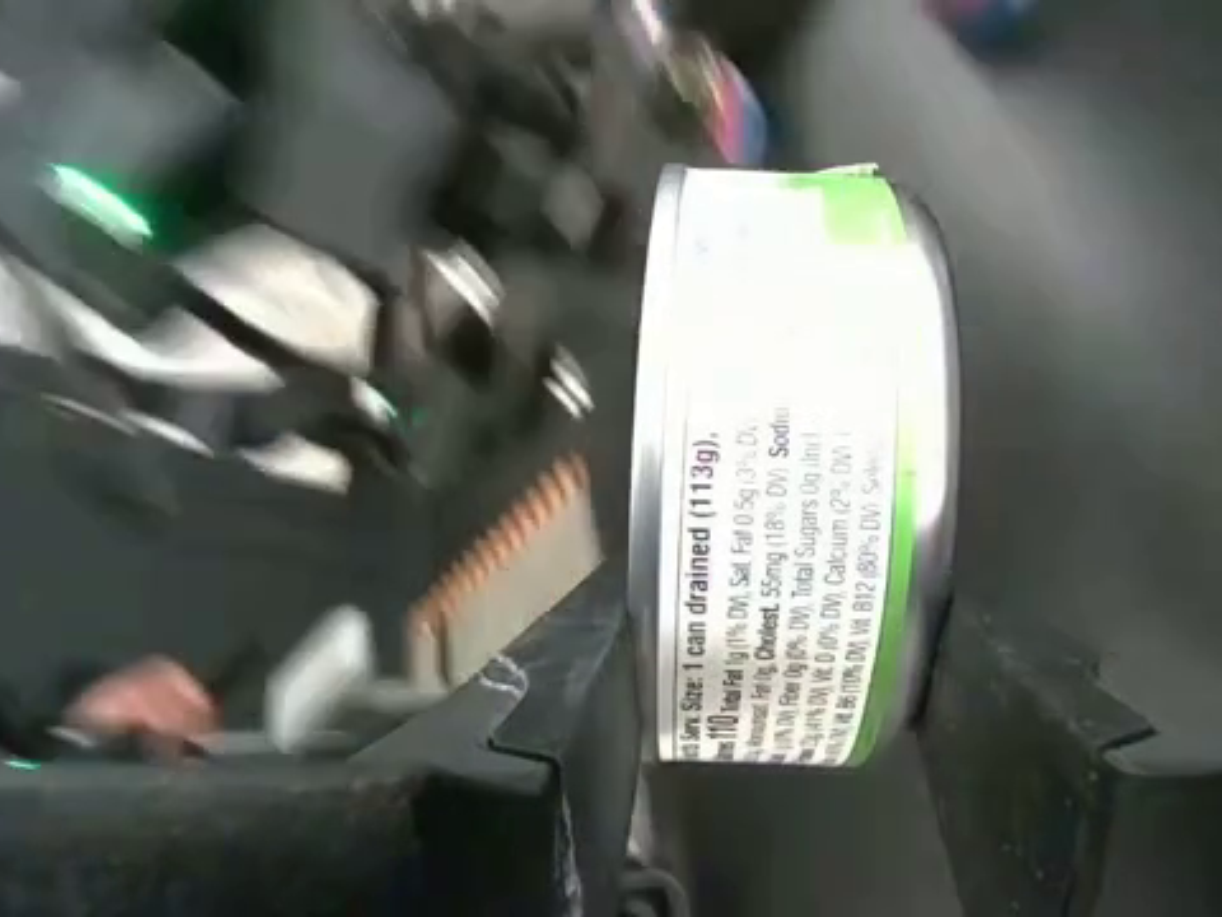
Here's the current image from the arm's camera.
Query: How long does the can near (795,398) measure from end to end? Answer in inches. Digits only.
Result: 2.8
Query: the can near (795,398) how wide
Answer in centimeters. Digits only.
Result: 3.3
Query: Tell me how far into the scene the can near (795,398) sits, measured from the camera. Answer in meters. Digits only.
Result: 0.083
